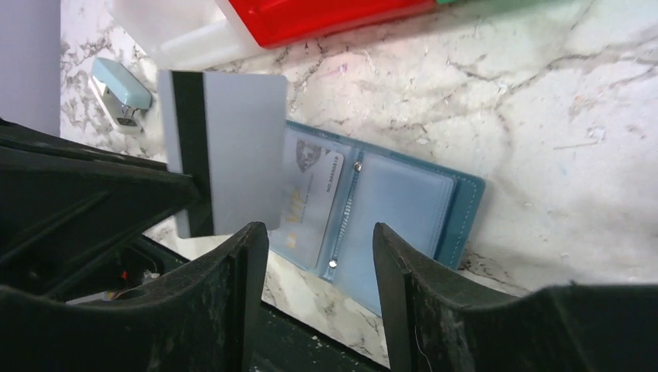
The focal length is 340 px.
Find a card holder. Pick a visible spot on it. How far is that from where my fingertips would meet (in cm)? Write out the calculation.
Where the fingertips would meet: at (319, 230), depth ≈ 14.9 cm
Card holder: at (398, 190), depth ≈ 20.0 cm
Ahead = object depth - fingertip depth = 20.0 - 14.9 = 5.1 cm
Right of the fingertips ≈ 4.5 cm
Down from the fingertips ≈ -1.8 cm
Distance = sqrt(ahead^2 + right^2 + down^2) = sqrt(5.1^2 + 4.5^2 + (-1.8)^2) = 7.0 cm
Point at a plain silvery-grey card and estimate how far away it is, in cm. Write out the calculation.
Location: (223, 108)
Opposite edges: (167, 154), (282, 156)
Apparent span = sqrt((282 - 167)^2 + (156 - 154)^2) = 115 px
True span ≈ 5.4 cm
Depth = focal length * true span / apparent span = 340 * 5.4 / 115 = 16.0 cm
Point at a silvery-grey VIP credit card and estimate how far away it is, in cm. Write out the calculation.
Location: (311, 163)
Opposite edges: (288, 251), (316, 144)
Apparent span = sqrt((316 - 288)^2 + (251 - 144)^2) = 111 px
True span ≈ 8.4 cm
Depth = focal length * true span / apparent span = 340 * 8.4 / 111 = 25.7 cm
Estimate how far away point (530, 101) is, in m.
0.168
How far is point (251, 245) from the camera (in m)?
0.122
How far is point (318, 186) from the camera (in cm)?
23.6
